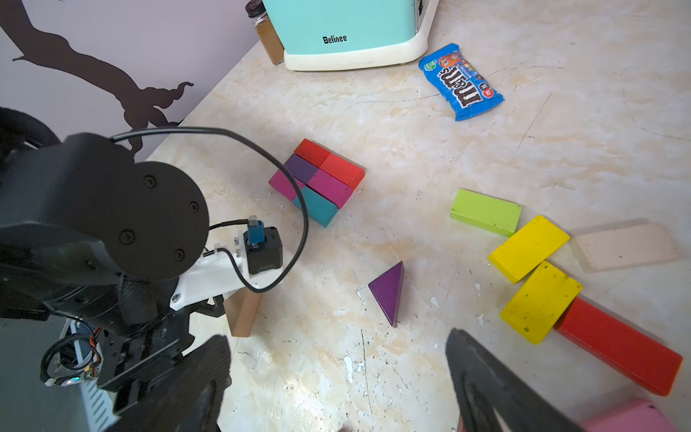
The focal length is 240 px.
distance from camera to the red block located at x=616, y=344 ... 181 mm
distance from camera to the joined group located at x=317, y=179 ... 344 mm
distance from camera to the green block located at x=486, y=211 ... 252 mm
